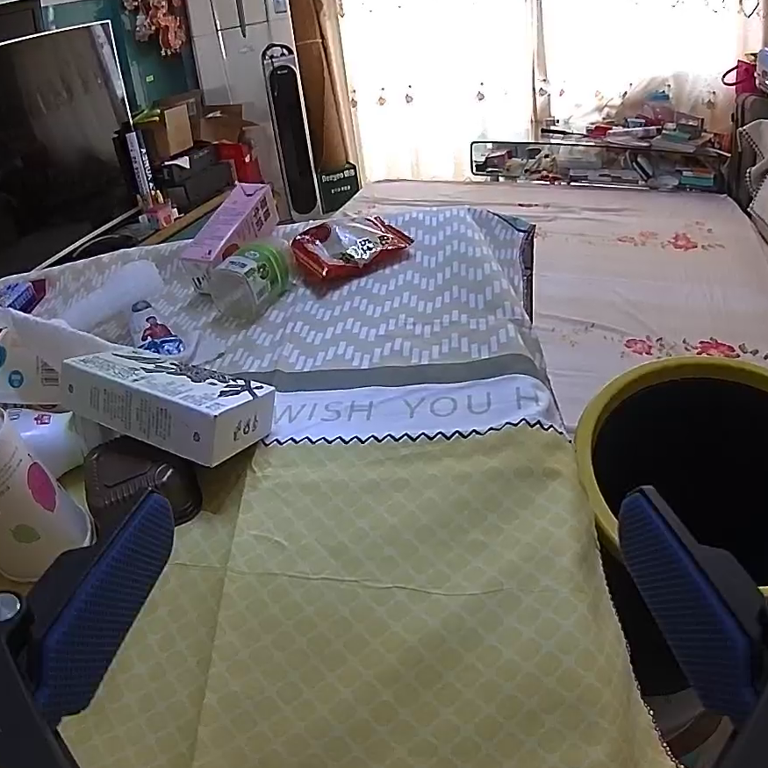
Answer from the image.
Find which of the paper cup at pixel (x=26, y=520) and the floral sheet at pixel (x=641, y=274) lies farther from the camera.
the floral sheet
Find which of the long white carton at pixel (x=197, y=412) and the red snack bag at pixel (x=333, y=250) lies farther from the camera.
the red snack bag
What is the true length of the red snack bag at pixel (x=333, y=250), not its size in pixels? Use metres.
0.109 m
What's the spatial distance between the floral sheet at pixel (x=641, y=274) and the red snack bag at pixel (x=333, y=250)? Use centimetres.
133.7 cm
